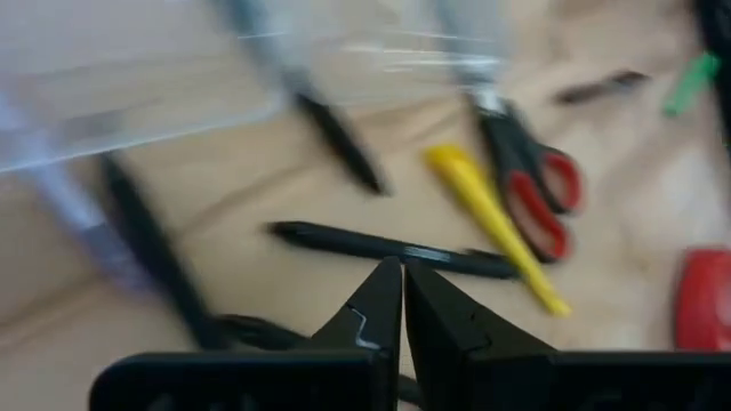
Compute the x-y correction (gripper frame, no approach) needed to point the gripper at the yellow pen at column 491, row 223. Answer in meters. 0.067 m to the right / 0.033 m down
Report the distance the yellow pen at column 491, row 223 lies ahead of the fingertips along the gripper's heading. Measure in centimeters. 12.1 cm
